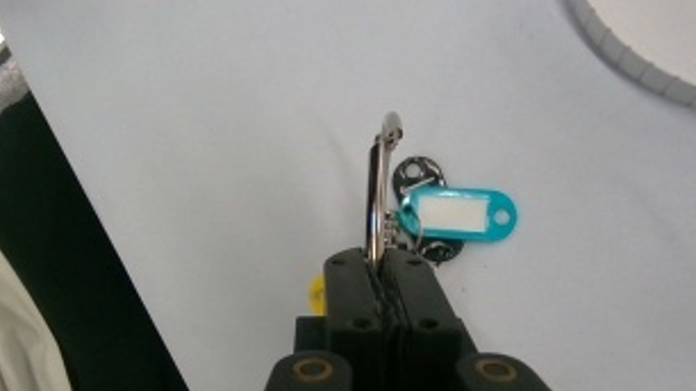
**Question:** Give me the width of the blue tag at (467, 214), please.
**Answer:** about 20 mm

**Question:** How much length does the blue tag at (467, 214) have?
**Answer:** about 48 mm

